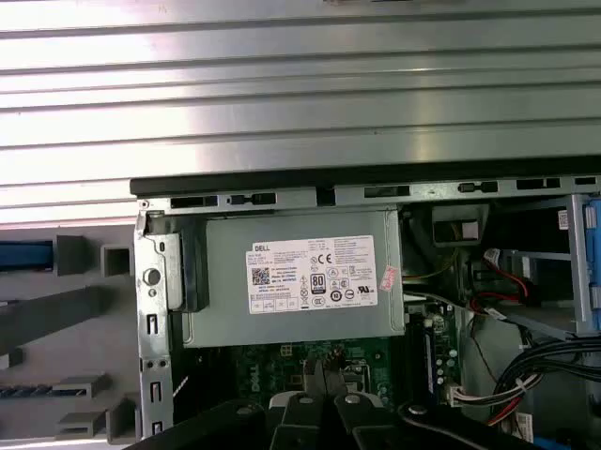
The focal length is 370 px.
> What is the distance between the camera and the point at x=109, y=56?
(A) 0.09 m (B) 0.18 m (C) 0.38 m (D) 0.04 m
C
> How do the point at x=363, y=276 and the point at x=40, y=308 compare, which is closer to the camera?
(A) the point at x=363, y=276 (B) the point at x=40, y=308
A
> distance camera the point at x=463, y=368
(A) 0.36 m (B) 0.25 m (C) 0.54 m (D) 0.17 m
A
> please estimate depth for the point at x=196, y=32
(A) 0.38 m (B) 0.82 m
A
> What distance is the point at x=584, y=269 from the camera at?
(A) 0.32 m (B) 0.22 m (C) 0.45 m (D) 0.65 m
B
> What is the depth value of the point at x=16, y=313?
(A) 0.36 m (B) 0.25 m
B
